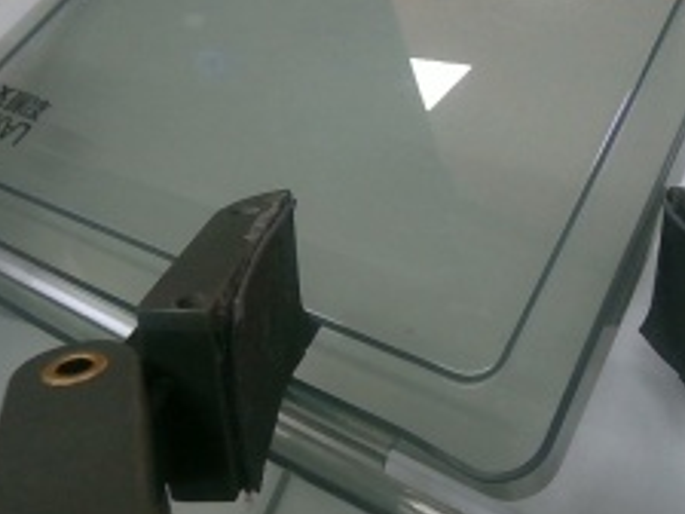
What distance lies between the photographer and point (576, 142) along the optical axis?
122 millimetres

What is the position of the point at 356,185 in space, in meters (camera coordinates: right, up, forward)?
(0.003, 0.015, 0.140)

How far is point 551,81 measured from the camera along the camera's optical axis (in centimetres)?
13.0

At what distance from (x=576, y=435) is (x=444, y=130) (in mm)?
65

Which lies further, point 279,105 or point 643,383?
point 279,105

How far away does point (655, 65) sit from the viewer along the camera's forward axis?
121 millimetres

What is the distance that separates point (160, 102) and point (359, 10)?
5.6cm

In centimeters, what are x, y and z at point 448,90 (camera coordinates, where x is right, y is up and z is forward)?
(2.3, 3.6, 14.0)

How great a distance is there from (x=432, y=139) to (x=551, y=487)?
0.071 metres

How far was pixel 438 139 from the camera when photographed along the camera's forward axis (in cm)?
13.6

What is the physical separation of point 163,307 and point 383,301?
6.0 centimetres

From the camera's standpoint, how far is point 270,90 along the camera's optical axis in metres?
0.163

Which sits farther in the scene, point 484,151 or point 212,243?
point 484,151

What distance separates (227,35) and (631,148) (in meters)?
0.110

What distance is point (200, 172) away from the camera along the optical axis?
160 mm

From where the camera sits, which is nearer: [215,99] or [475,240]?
[475,240]

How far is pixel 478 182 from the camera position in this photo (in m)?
0.127

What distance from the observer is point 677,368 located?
0.094 meters

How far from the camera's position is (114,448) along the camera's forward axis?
59mm

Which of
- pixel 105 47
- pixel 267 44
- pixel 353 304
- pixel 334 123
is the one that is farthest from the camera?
pixel 105 47

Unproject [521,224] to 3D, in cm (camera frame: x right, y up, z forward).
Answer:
(3.3, 0.6, 11.9)

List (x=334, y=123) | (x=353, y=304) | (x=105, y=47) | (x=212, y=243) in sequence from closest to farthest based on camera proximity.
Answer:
(x=212, y=243) → (x=353, y=304) → (x=334, y=123) → (x=105, y=47)

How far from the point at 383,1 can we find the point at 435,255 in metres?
0.071
